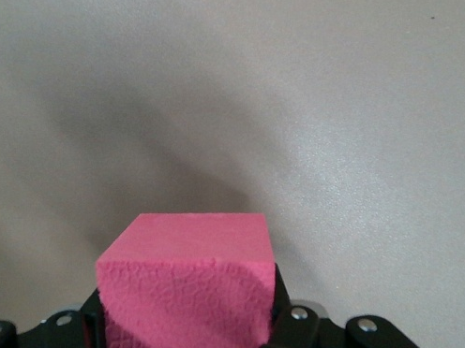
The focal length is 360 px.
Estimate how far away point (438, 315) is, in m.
0.197
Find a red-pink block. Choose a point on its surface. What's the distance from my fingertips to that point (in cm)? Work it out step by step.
Where the fingertips would meet: at (194, 279), depth: about 16.4 cm
Red-pink block: at (186, 281), depth: about 11.7 cm
Forward = object depth - fingertip depth = 11.7 - 16.4 = -4.7 cm
Right of the fingertips: about 0.0 cm
Down from the fingertips: about -1.6 cm
Straight-line distance = sqrt(forward^2 + right^2 + down^2) = sqrt((-4.7)^2 + 0.0^2 + (-1.6)^2) = 5.0 cm
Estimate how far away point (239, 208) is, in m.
0.203
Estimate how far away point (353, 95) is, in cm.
19.6
